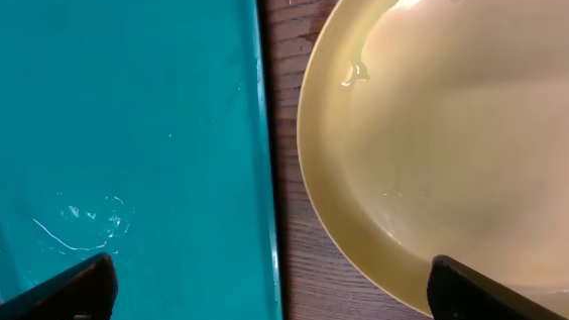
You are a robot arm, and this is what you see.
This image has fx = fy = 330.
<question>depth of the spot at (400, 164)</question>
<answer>approx. 166 mm</answer>
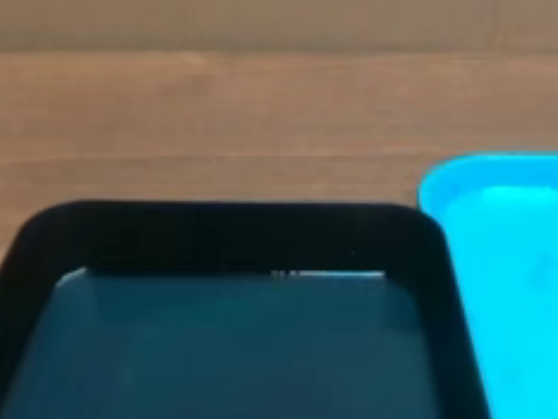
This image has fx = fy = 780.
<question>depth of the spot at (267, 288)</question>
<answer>approx. 368 mm</answer>
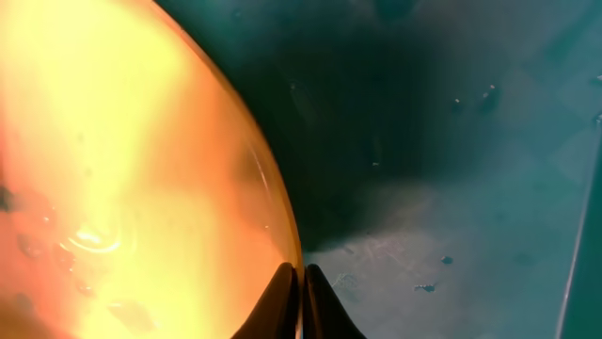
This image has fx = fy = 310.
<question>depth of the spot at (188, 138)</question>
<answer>approx. 97 mm</answer>
